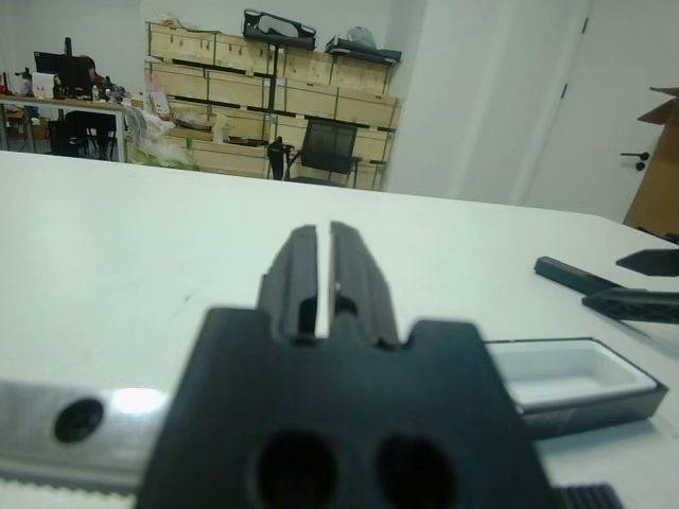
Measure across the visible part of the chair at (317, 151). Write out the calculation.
Physical size ≈ 62.0 cm
Endpoints: (267, 148), (351, 154)
Apparent size = √((351 − 267)² + (154 − 148)²) = 84 px
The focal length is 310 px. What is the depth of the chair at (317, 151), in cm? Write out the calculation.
Distance from the camera = focal length × physical size ÷ apparent size = 310 × 62.0 ÷ 84 = 228.8 cm
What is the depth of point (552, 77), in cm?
235.6
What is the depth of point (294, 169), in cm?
244.6
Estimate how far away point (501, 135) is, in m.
2.501
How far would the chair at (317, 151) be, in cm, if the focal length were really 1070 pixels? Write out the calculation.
Distance from the camera = focal length × physical size ÷ apparent size = 1070 × 62.0 ÷ 84 = 789.8 cm
